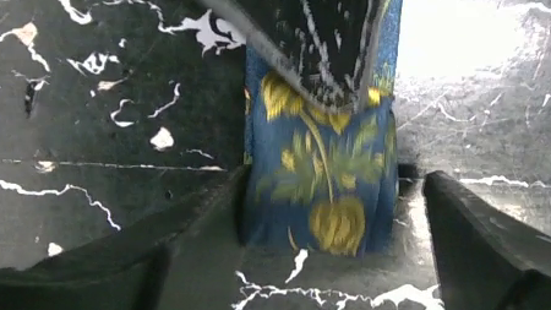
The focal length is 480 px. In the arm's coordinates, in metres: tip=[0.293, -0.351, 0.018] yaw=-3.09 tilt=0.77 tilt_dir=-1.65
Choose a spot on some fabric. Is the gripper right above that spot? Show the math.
Fabric: pixel (323, 179)
Where the gripper would land: (334, 181)
Gap right in the image ≈ -0.006 m
Gap up in the image ≈ 0.005 m
Image right, in the arm's axes = (cos(yaw), sin(yaw)) = (cos(-3.09), sin(-3.09)) = (-0.999, -0.052)
Image up, in the arm's axes = (-sin(yaw), cos(yaw)) = (0.052, -0.999)
Move = gap right × image right + gap up × image up = -0.006 × (-0.999, -0.052) + 0.005 × (0.052, -0.999) = (0.006, -0.005) m
New position = tip + move = (0.293, -0.351) + (0.006, -0.005) = (0.299, -0.356) m
Distance to move = √(0.006² + (-0.005)²) = 0.008 m
Lined up (within 0.02 m)? 0.008 < 0.02, so yes
